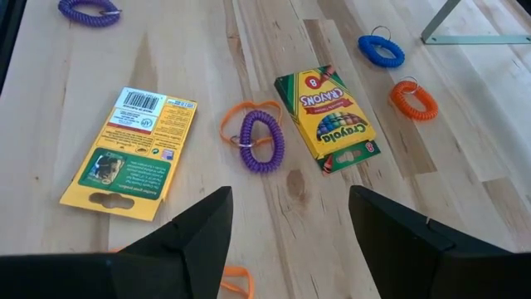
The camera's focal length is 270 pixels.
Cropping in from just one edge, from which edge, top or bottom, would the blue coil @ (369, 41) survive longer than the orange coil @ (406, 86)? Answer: bottom
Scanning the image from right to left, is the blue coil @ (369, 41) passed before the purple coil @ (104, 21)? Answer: yes
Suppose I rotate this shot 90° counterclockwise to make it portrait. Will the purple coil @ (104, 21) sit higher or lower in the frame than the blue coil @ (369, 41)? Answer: lower
